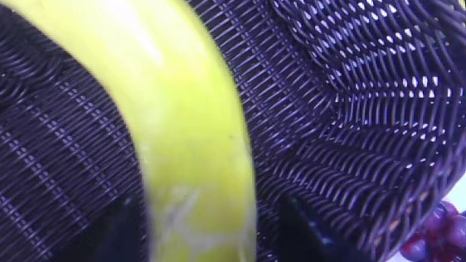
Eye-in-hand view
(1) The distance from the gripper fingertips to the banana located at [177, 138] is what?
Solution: Approximately 32mm.
